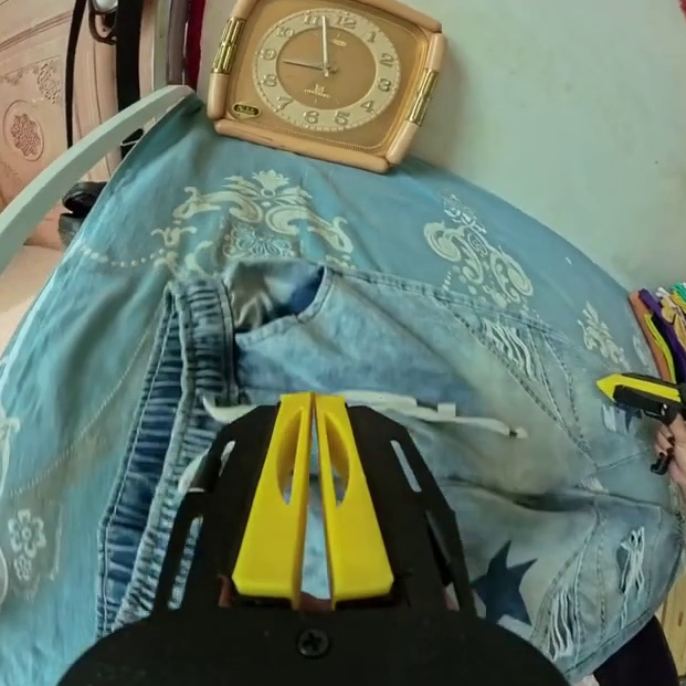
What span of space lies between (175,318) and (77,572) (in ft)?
0.867

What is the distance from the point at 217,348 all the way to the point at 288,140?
525mm

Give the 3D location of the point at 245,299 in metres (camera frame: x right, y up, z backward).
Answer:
(-0.105, 0.050, -0.331)

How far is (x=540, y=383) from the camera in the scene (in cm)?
45.4

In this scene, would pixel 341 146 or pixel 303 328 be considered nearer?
pixel 303 328

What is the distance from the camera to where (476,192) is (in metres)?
0.773

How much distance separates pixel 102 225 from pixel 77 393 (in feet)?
0.850

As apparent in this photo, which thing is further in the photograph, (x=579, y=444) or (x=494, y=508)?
(x=579, y=444)

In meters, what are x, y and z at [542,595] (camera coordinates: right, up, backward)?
(0.272, -0.301, -0.260)

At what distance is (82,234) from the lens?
333 millimetres

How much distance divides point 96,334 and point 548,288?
85.1cm

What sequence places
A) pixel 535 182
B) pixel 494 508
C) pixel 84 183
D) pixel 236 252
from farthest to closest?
pixel 535 182 → pixel 84 183 → pixel 236 252 → pixel 494 508

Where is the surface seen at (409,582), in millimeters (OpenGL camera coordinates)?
(16, -51, -54)

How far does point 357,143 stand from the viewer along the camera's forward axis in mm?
620

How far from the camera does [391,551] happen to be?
0.200 feet

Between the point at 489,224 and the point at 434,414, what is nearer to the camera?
the point at 434,414

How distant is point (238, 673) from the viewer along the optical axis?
0.097 ft

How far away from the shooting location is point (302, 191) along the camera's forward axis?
1.694ft

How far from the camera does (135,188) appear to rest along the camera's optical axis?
0.402 meters

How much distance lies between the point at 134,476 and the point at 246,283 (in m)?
0.236

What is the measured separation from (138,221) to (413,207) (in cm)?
50.1

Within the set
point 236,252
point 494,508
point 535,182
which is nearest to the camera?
point 494,508

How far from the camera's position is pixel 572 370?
52.0cm
